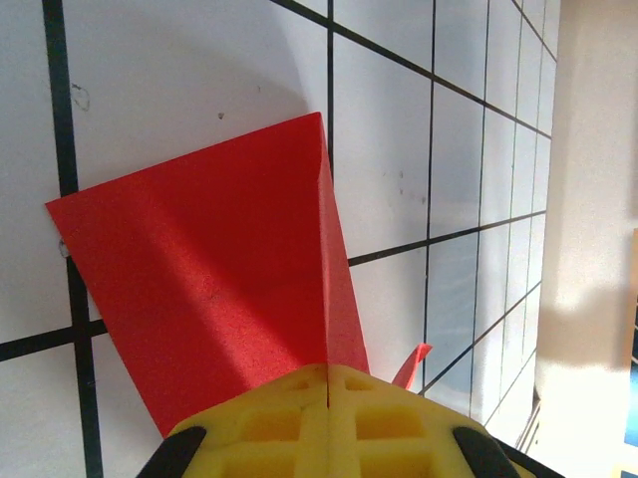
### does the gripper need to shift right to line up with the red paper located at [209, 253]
No

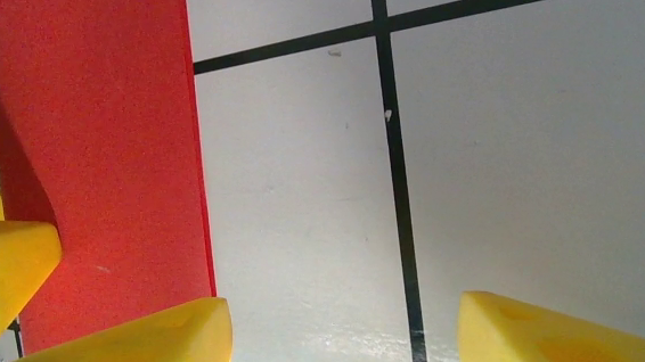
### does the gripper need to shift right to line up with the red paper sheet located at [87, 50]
No

